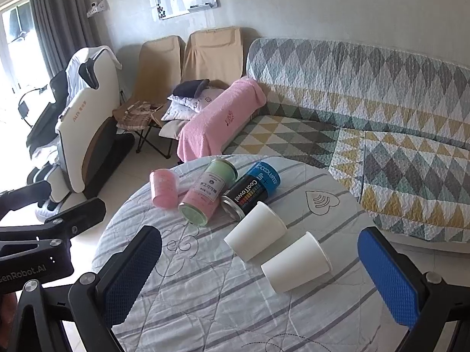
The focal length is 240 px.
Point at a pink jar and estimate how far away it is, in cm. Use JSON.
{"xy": [164, 188], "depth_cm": 46.3}
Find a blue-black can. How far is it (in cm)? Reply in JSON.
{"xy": [253, 189], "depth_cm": 43.2}
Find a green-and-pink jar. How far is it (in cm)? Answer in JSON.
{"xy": [207, 193], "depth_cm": 43.3}
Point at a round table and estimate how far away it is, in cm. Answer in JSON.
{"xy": [224, 313], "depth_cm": 30.8}
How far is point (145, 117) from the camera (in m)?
1.628
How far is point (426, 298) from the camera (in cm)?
5.7
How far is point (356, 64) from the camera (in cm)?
114.3
